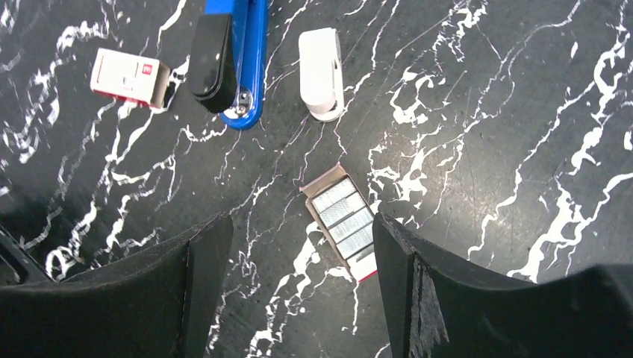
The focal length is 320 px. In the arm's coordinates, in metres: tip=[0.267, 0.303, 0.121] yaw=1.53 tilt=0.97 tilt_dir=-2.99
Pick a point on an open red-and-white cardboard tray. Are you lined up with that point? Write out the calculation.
Open red-and-white cardboard tray: pixel (344, 219)
Where the gripper would land if lowered straight down: (338, 215)
Offset right in the picture ≈ 0.004 m
Offset up in the picture ≈ -0.004 m
Picture right, in the arm's axes = (cos(yaw), sin(yaw)) = (cos(1.53), sin(1.53)) = (0.041, 0.999)
Picture up, in the arm's axes = (-sin(yaw), cos(yaw)) = (-0.999, 0.041)
Move = offset right * picture right + offset up * picture up = 0.004 * (0.041, 0.999) + (-0.004) * (-0.999, 0.041) = (0.004, 0.004) m
Target = tip + move = (0.267, 0.303) + (0.004, 0.004) = (0.271, 0.307) m
Length of the move = sqrt(0.004^2 + 0.004^2) = 0.006 m
Lined up (within 0.02 m)? 0.006 < 0.02, so yes
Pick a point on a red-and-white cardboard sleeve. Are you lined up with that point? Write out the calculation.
Red-and-white cardboard sleeve: pixel (128, 77)
Where the gripper would land if lowered straight down: (338, 215)
Offset right in the picture ≈ -0.185 m
Offset up in the picture ≈ 0.122 m
Picture right, in the arm's axes = (cos(yaw), sin(yaw)) = (cos(1.53), sin(1.53)) = (0.041, 0.999)
Picture up, in the arm's axes = (-sin(yaw), cos(yaw)) = (-0.999, 0.041)
Move = offset right * picture right + offset up * picture up = -0.185 * (0.041, 0.999) + 0.122 * (-0.999, 0.041) = (-0.129, -0.180) m
Target = tip + move = (0.267, 0.303) + (-0.129, -0.180) = (0.138, 0.123) m
Length of the move = sqrt((-0.129)^2 + (-0.180)^2) = 0.221 m
Lined up (within 0.02 m)? 0.221 >= 0.02, so no
